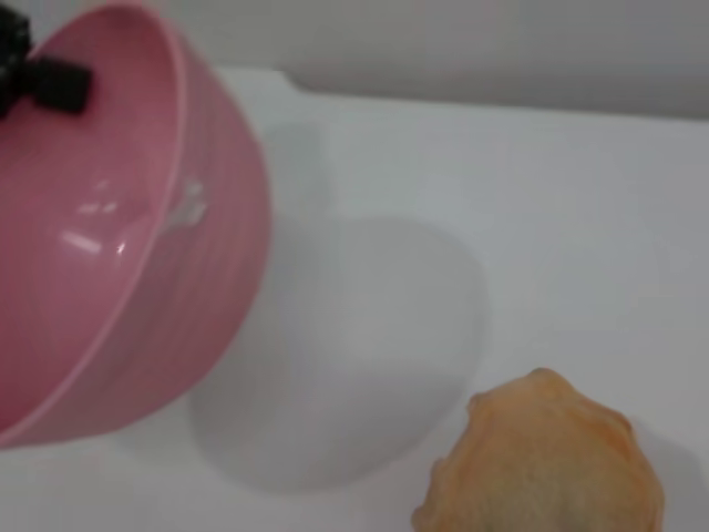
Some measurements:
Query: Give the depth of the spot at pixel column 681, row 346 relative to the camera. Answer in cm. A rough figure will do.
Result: 26 cm.
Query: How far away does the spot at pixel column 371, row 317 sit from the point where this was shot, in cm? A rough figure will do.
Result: 32 cm.
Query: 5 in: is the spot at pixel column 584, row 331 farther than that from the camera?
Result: Yes.
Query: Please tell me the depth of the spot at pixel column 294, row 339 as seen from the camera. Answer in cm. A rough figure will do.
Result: 32 cm.
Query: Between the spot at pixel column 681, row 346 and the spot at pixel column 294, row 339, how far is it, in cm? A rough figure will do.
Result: 17 cm.
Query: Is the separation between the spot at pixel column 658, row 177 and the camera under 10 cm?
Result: No.
